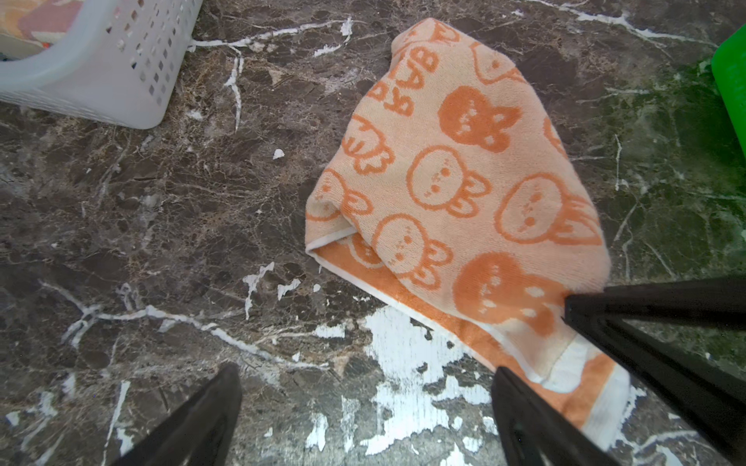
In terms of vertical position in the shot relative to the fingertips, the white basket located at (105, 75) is further up.
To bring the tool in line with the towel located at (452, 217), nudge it right.
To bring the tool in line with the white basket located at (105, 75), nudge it left.
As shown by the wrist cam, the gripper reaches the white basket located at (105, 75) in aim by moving up.
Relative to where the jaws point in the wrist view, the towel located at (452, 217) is 1.3 centimeters up.
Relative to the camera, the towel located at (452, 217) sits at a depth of 18.8 centimeters.
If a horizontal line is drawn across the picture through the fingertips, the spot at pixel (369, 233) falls above it.
